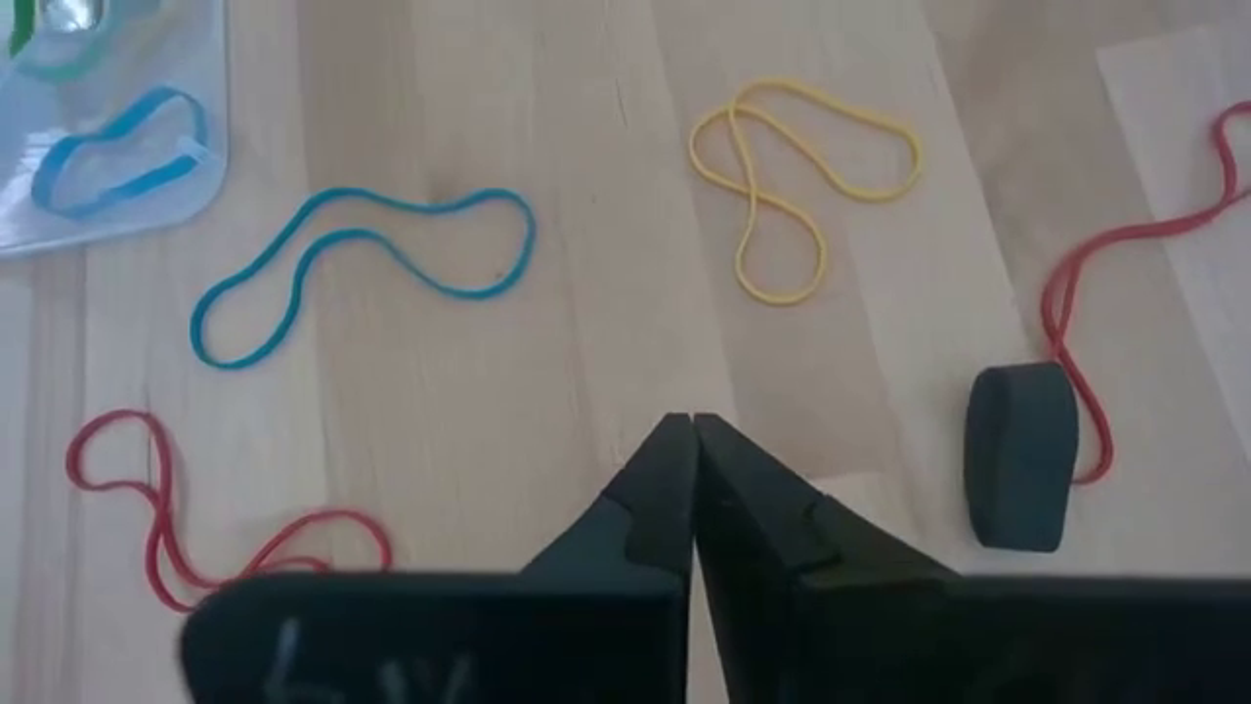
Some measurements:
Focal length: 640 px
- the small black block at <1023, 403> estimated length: 50 mm
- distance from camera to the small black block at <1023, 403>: 170 mm
